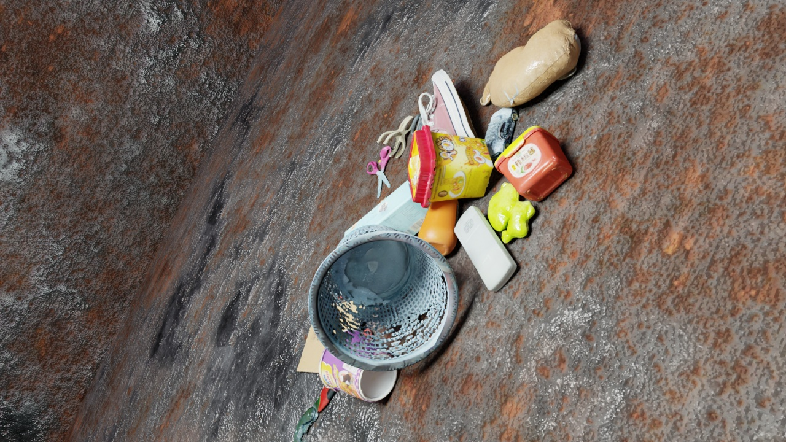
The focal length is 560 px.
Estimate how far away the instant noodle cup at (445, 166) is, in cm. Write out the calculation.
Edges: (408, 166), (494, 166)
Physical size ~ 14.6 cm
Apparent size = 494 - 408 = 86 px
Distance from the camera = focal length * physical size / apparent size = 560 * 14.6 / 86 = 95.1 cm
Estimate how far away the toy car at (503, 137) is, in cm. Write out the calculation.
Edges: (508, 107), (492, 161)
Physical size ~ 9.8 cm
Apparent size = sqrt((508 - 492)**2 + (161 - 107)**2) = 56 px
Distance from the camera = focal length * physical size / apparent size = 560 * 9.8 / 56 = 98.0 cm
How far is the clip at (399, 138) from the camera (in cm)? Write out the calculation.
Edges: (413, 116), (385, 144)
Physical size ~ 8.9 cm
Apparent size = sqrt((413 - 385)**2 + (144 - 116)**2) = 40 px
Distance from the camera = focal length * physical size / apparent size = 560 * 8.9 / 40 = 124.6 cm
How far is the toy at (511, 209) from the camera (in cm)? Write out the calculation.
Edges: (490, 199), (527, 234)
Physical size ~ 8.0 cm
Apparent size = sqrt((527 - 490)**2 + (234 - 199)**2) = 51 px
Distance from the camera = focal length * physical size / apparent size = 560 * 8.0 / 51 = 87.8 cm
